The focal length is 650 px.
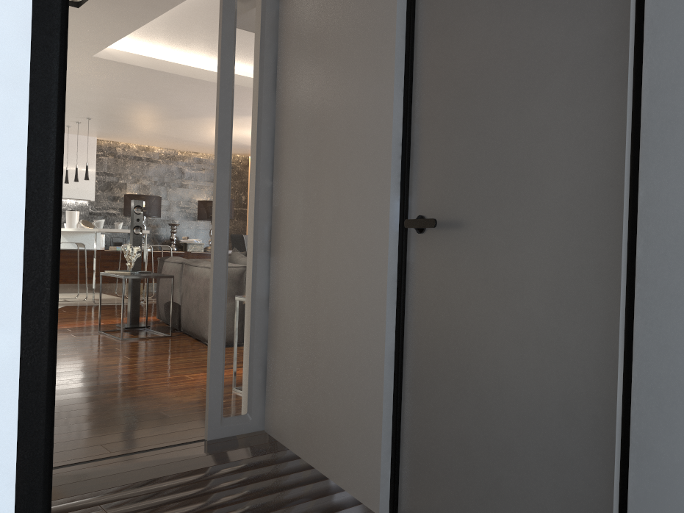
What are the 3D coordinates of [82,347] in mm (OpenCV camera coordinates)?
(-2065, 725, 5419)

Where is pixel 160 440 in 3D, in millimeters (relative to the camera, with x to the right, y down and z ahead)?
(-794, 811, 2953)

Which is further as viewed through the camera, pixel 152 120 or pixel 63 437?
pixel 152 120

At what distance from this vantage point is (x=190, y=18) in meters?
5.36

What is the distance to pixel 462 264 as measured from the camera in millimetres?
1860

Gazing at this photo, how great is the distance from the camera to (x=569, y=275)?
1489 millimetres

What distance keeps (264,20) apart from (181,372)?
2.46m

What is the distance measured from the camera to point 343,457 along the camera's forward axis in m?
2.38

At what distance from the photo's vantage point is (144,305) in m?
8.91

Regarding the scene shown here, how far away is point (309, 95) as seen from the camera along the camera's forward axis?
2.73 meters

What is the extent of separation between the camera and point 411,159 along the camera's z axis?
2.11 m

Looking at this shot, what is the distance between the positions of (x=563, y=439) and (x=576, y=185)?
1.97 feet

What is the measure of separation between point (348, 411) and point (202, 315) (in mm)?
3432

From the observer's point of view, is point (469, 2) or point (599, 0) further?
point (469, 2)

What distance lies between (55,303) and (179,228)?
39.4ft

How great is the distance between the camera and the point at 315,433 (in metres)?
2.60

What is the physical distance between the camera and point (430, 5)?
2.03 metres

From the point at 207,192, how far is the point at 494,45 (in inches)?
438

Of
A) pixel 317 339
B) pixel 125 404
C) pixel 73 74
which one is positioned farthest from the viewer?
pixel 73 74

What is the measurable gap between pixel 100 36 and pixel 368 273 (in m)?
4.16

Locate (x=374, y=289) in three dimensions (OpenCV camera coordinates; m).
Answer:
(0.11, 0.11, 2.21)

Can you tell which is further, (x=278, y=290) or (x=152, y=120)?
(x=152, y=120)

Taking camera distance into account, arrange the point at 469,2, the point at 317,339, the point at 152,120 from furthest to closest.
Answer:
the point at 152,120, the point at 317,339, the point at 469,2
